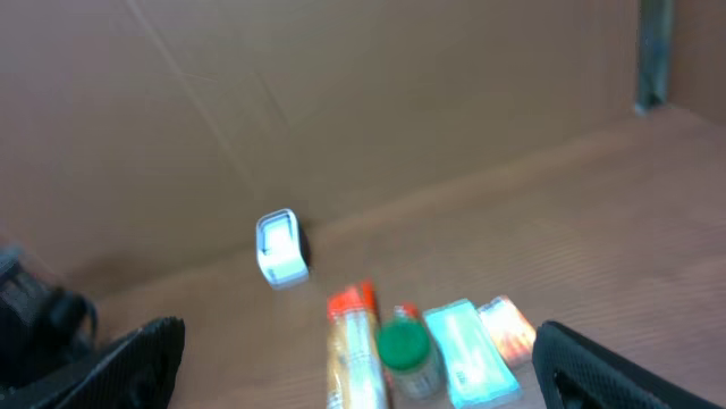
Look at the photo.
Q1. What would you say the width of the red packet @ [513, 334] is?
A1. 2.0 in

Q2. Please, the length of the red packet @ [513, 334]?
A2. 3.3 in

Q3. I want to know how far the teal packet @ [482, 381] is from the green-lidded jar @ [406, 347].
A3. 3.9 in

